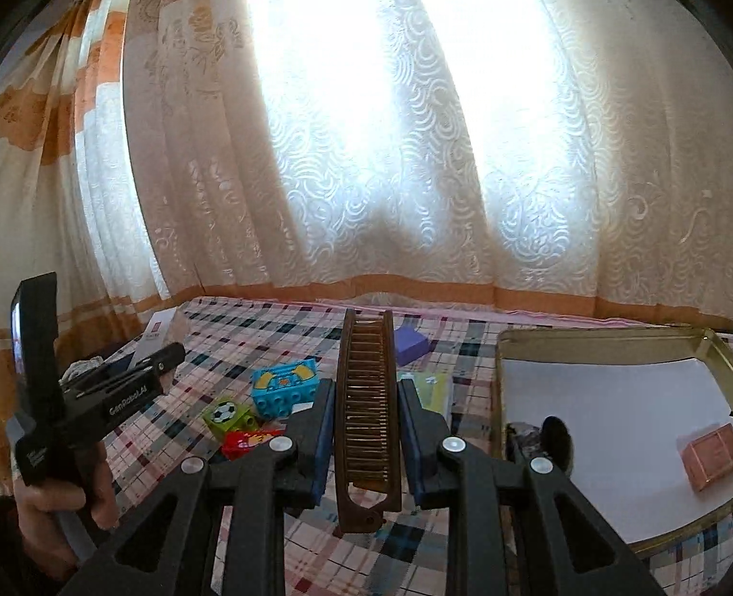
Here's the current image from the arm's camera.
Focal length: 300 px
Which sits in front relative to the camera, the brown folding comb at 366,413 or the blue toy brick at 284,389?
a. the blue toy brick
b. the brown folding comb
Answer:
b
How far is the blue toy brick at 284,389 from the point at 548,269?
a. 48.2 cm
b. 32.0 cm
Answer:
b
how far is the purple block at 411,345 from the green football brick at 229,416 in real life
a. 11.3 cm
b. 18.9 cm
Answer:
b
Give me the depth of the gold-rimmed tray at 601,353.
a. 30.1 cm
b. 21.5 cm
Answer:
b
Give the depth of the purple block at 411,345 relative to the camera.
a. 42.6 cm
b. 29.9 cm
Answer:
b
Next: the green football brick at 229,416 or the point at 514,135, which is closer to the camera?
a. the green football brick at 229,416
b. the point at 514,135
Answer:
a
